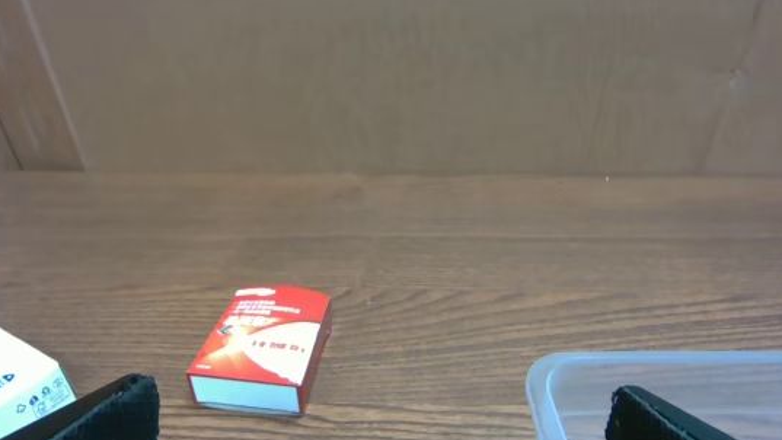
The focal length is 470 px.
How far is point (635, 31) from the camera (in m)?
0.522
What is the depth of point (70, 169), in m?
0.639
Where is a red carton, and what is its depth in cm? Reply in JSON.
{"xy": [252, 370], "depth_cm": 28.3}
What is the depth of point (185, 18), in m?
0.533
